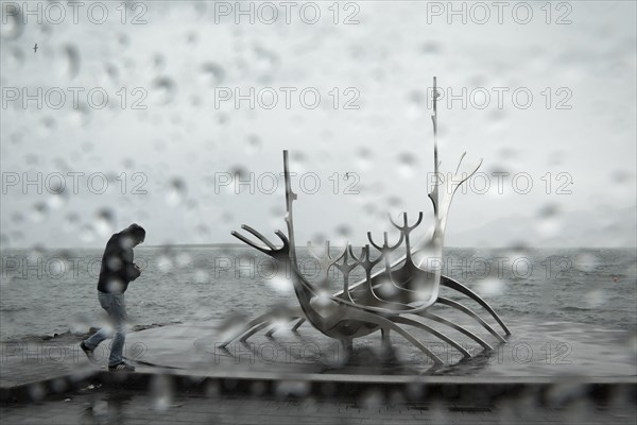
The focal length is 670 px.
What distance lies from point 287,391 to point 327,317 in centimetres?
306

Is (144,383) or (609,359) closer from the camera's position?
(144,383)

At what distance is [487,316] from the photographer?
22.8 metres

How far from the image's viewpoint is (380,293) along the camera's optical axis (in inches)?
452

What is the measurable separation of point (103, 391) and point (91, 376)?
36cm

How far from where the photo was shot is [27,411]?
654 cm

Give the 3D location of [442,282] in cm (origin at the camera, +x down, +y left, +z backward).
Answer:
(134, -238, -1296)

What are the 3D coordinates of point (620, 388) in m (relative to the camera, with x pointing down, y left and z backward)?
(1.86, -3.20, -7.13)

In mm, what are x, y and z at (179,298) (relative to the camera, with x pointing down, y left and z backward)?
(6126, 9930, -48250)

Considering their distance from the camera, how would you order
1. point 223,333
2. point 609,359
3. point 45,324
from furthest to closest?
point 45,324 > point 223,333 > point 609,359

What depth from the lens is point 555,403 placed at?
6914 millimetres

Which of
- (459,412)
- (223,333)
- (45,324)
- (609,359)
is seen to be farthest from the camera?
(45,324)

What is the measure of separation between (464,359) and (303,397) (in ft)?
12.2

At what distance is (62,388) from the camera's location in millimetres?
7422

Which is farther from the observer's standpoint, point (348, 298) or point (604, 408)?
point (348, 298)

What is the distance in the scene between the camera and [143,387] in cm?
777

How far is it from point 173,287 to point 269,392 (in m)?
58.4

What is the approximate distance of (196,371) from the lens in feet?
26.5

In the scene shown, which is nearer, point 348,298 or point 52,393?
point 52,393

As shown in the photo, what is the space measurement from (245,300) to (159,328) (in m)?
31.5

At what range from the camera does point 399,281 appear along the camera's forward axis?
11641 millimetres

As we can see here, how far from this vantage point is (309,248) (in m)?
11.8

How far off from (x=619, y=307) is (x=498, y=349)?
30.2 meters
